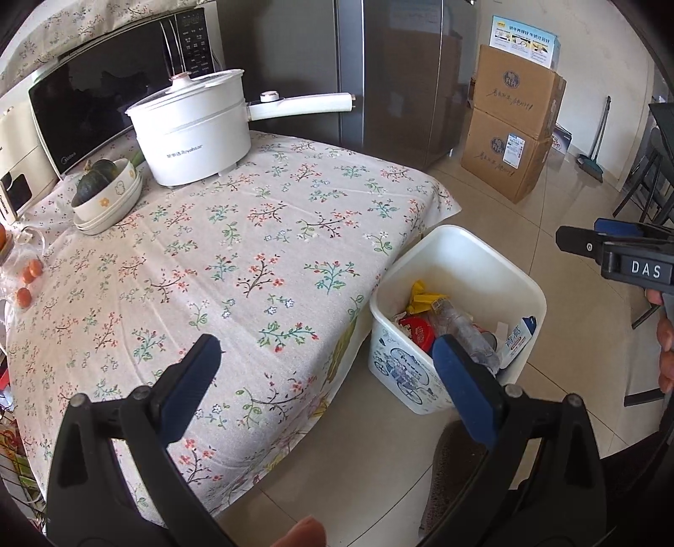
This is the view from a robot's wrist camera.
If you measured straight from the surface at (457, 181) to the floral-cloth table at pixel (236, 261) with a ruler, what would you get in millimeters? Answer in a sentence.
I get 977 millimetres.
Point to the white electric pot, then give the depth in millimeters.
(198, 131), 339 millimetres
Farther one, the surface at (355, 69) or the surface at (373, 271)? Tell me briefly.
The surface at (355, 69).
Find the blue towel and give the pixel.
This image doesn't seem to have a blue towel in it.
